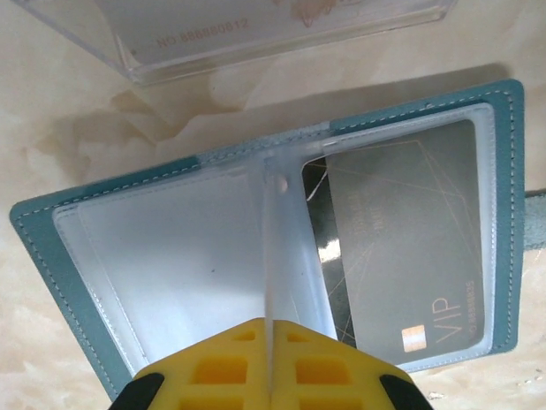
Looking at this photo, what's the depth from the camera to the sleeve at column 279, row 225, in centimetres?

12 cm

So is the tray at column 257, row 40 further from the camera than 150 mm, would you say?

No

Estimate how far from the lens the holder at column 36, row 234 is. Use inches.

5 in

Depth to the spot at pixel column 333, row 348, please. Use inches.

3 in

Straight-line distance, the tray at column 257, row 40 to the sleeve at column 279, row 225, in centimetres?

6 cm

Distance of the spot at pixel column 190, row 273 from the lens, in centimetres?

13 cm

